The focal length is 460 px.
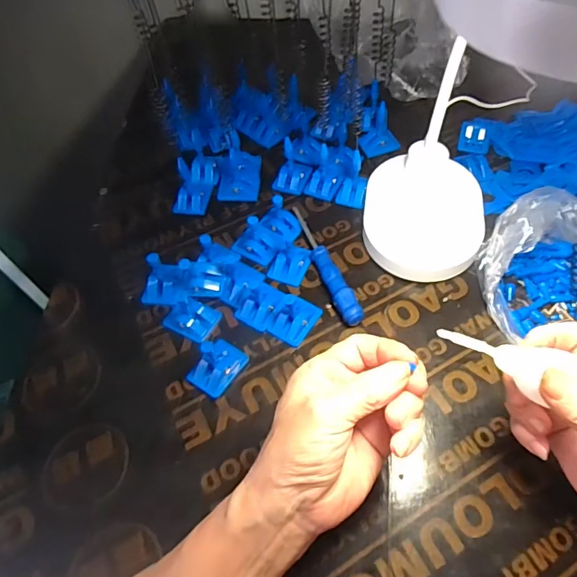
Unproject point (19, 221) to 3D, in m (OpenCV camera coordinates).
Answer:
(-0.395, -0.101, 0.724)

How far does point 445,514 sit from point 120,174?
48.7 cm

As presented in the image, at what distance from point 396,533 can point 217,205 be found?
1.191 ft

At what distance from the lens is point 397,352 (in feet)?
0.91

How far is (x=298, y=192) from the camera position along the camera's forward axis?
0.51 m

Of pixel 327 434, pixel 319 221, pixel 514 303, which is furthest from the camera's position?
pixel 319 221

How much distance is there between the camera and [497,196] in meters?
0.48

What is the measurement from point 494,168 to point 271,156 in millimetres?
263

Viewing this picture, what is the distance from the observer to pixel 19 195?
0.74 meters

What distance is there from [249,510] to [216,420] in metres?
0.13

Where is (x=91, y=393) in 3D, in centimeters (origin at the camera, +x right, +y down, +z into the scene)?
(-16.1, 8.6, 40.1)

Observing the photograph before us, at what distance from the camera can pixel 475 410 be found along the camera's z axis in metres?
0.36

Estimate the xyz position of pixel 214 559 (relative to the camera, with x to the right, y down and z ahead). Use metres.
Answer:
(-0.040, 0.148, 0.259)

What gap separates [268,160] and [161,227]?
0.15m

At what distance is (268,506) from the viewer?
0.26m

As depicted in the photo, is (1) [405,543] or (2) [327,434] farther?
(1) [405,543]

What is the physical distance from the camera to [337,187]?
0.50 m

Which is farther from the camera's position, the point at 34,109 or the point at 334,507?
the point at 34,109

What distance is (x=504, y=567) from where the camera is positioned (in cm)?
30.5

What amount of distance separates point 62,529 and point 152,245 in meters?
0.26

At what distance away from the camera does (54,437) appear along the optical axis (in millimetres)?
382

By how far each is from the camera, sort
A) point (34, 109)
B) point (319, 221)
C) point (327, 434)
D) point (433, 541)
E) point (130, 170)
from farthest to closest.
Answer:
point (34, 109) → point (130, 170) → point (319, 221) → point (433, 541) → point (327, 434)

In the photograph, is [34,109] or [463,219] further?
[34,109]
